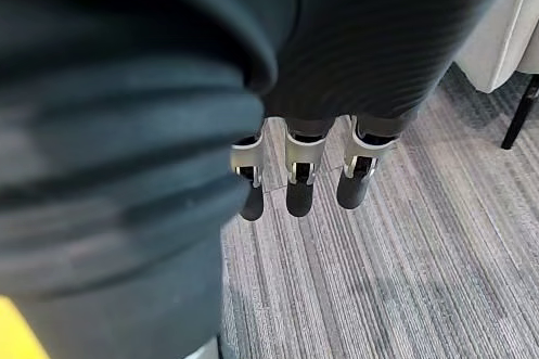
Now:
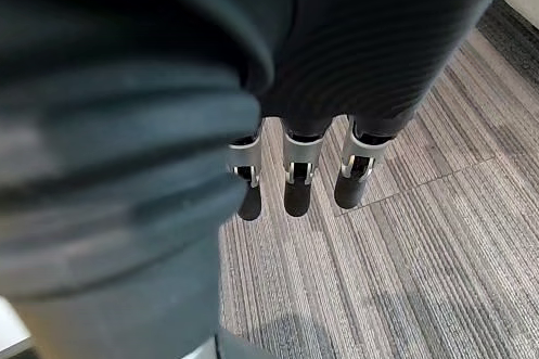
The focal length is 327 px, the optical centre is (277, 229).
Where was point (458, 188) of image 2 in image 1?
hidden
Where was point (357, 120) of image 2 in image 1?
on the gripper
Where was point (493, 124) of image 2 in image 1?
hidden
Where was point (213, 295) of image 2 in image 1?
on the gripper
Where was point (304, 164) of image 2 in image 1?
on the gripper
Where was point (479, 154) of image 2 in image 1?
hidden
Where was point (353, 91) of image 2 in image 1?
on the gripper
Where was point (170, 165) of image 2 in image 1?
on the gripper
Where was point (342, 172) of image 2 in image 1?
on the gripper
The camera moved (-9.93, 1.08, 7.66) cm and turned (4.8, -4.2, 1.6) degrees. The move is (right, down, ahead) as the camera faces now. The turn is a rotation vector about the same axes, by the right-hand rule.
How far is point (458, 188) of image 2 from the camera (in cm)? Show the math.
Match in image 1: hidden, so can't triangulate
Depth ≈ 57.4 cm
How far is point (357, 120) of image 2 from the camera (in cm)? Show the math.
Match in image 1: it moves with the camera, so can't triangulate
Depth ≈ 11.0 cm
